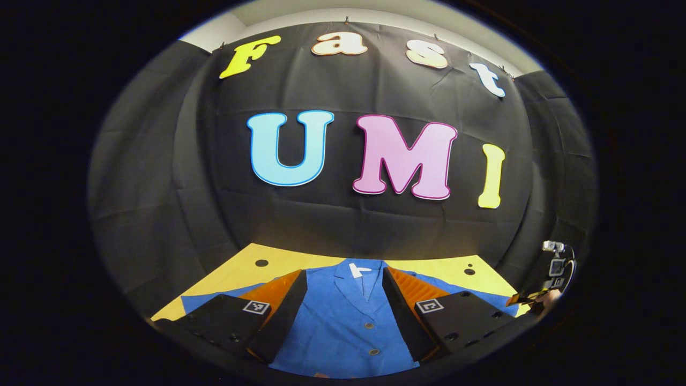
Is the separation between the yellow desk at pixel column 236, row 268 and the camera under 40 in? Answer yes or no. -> Yes
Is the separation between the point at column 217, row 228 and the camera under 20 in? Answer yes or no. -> No
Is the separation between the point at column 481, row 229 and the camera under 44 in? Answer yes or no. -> Yes
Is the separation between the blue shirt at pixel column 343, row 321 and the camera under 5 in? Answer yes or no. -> No
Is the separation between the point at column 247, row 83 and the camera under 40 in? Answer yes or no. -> Yes
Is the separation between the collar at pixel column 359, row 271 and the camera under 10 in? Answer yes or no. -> No
